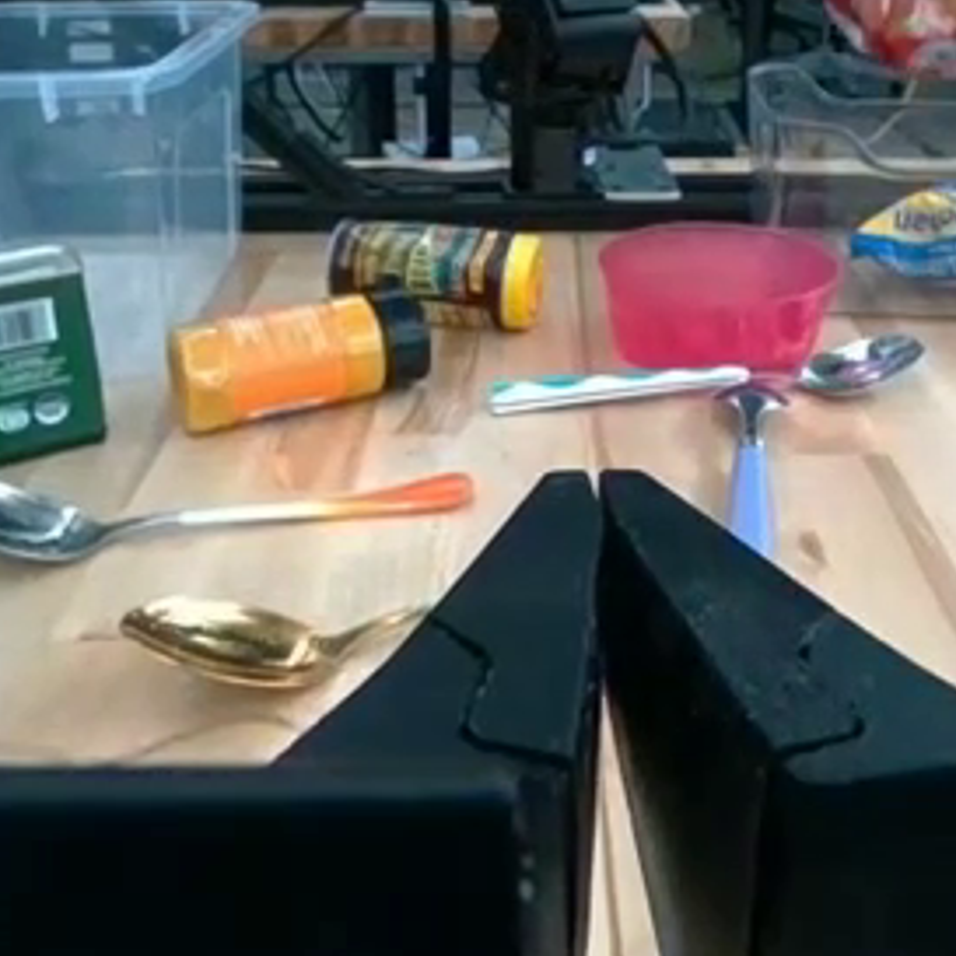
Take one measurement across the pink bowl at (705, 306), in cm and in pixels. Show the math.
True size ≈ 10.7 cm
Opposite edges: (607, 297), (828, 297)
Size in pixels = 828 - 607 = 221 px
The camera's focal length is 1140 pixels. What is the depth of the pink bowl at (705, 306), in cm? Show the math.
Depth = focal length · true size / size in pixels = 1140 · 10.7 / 221 = 55.2 cm
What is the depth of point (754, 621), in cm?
7.3
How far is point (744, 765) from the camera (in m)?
0.06
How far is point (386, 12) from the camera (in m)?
1.77
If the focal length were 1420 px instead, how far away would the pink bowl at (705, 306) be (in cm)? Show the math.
Depth = focal length · true size / size in pixels = 1420 · 10.7 / 221 = 68.8 cm
